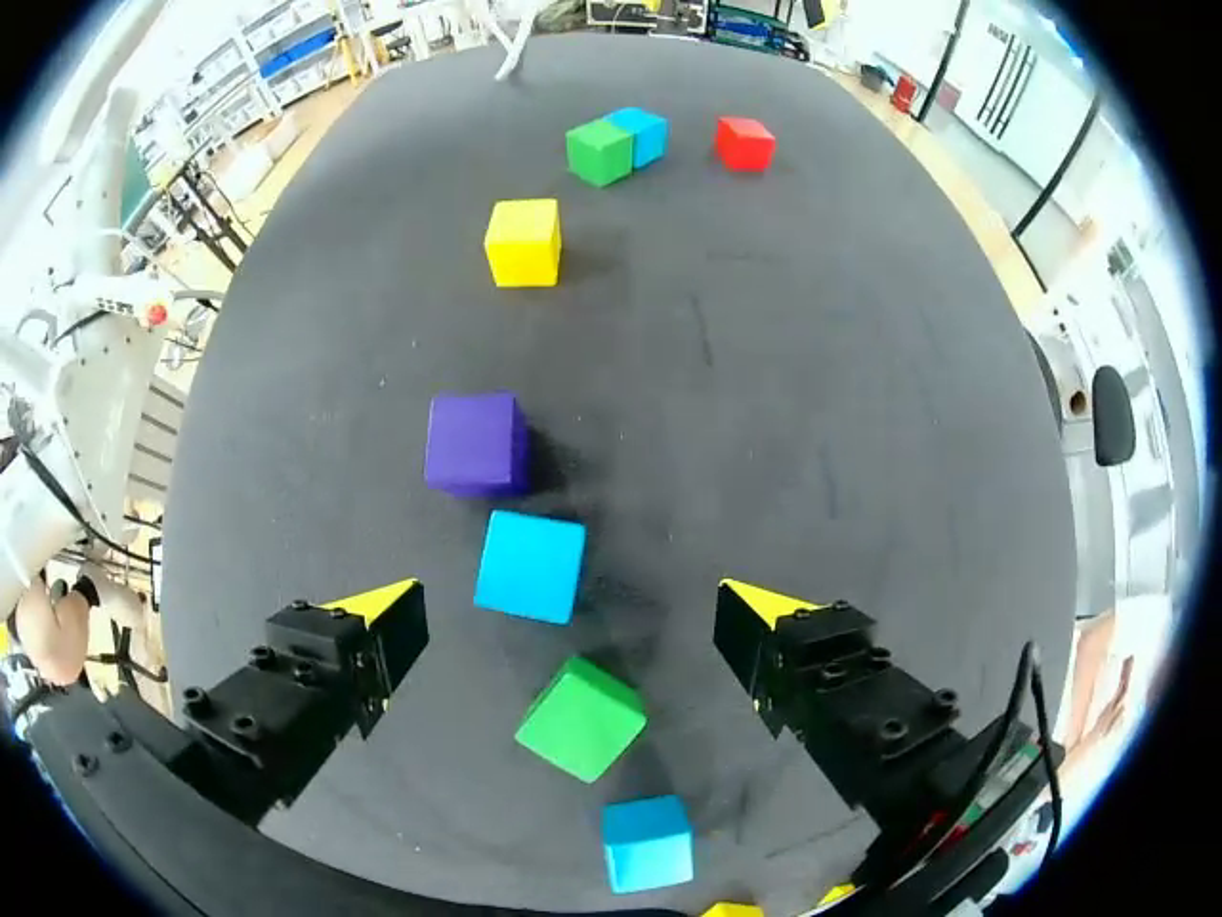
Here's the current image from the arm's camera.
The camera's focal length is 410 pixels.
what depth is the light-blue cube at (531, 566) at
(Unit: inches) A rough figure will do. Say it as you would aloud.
Five inches
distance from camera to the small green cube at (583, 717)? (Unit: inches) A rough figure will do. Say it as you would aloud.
Four inches
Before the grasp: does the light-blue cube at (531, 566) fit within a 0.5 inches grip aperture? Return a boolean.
False
